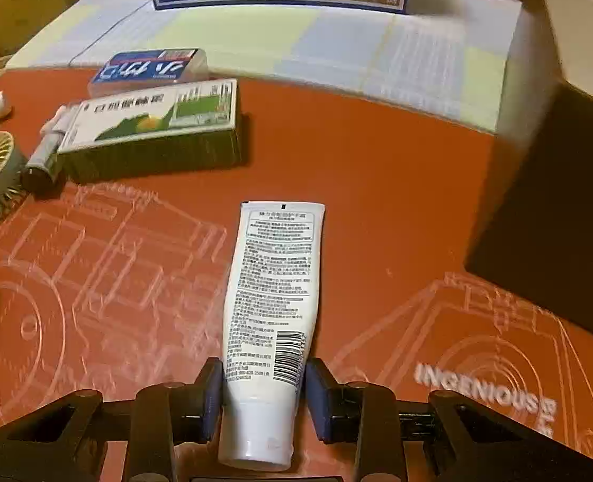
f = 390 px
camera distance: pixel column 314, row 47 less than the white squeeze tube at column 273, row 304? no
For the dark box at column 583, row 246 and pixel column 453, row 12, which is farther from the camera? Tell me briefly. Pixel column 453, row 12 is more distant.
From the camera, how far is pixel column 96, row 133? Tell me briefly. I'd say 0.217 m.
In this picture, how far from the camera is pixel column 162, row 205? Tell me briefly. Roughly 0.221 m from the viewpoint.
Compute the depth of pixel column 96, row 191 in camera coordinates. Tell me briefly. That's 0.229 m.
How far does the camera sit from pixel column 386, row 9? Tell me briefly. Pixel column 386, row 9 sits about 0.357 m away.
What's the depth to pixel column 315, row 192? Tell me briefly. Close to 0.225 m.
